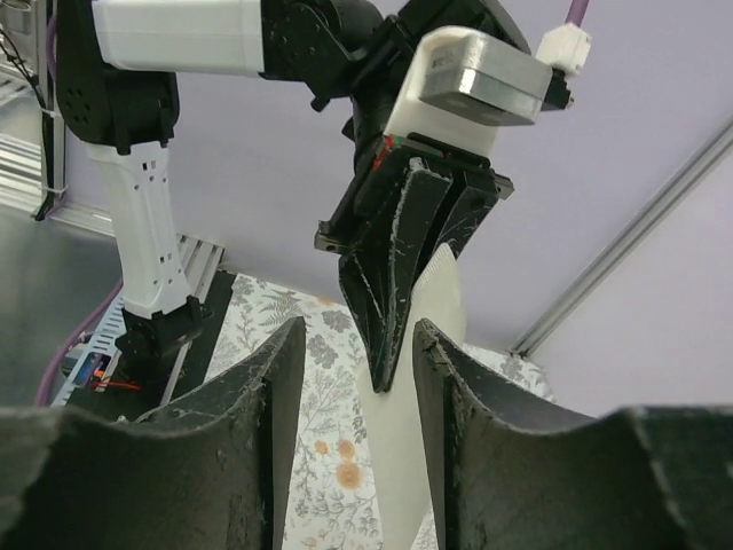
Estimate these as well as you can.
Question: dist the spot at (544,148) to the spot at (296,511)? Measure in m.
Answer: roughly 0.685 m

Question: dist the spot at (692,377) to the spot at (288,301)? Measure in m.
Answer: roughly 0.690 m

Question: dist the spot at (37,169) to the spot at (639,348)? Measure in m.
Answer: roughly 1.133 m

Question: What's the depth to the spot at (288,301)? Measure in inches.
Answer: It's 33.4 in away.

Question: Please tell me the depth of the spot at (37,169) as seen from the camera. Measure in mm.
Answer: I'd say 799 mm.

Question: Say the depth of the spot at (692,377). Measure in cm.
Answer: Close to 70.5 cm.

